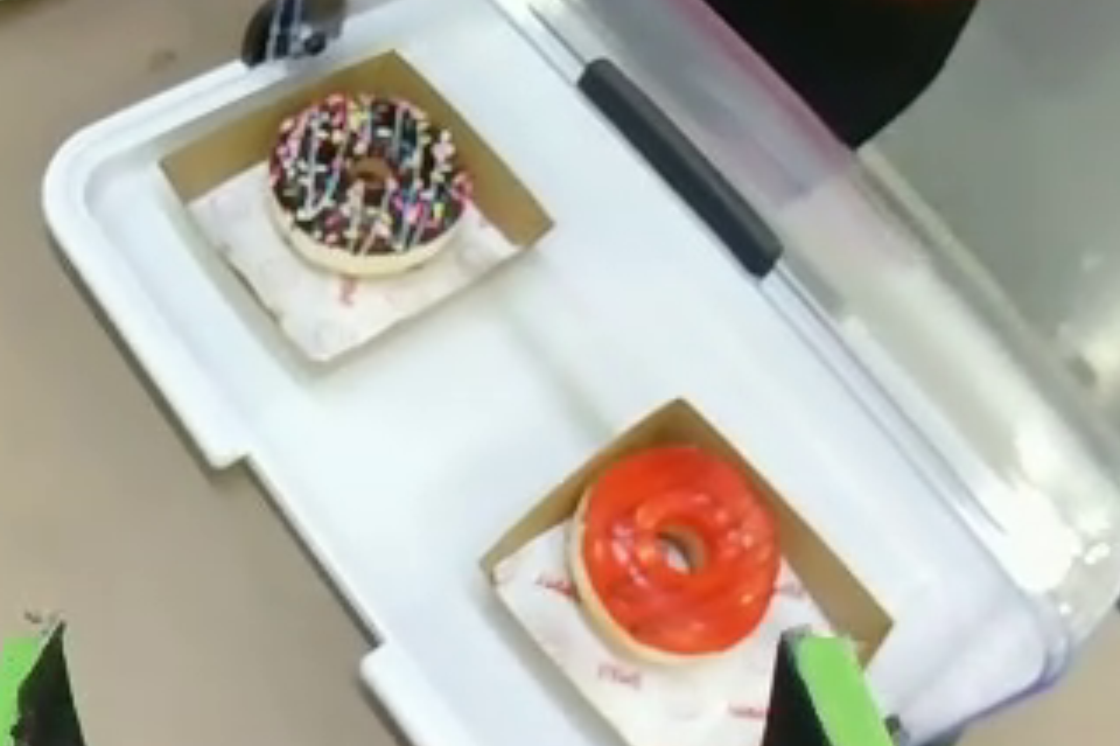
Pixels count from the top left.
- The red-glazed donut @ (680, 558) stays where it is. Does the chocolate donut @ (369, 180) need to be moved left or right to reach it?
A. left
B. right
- B
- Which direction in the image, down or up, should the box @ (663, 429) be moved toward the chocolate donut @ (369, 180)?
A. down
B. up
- B
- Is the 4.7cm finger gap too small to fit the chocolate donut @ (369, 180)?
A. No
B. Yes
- B
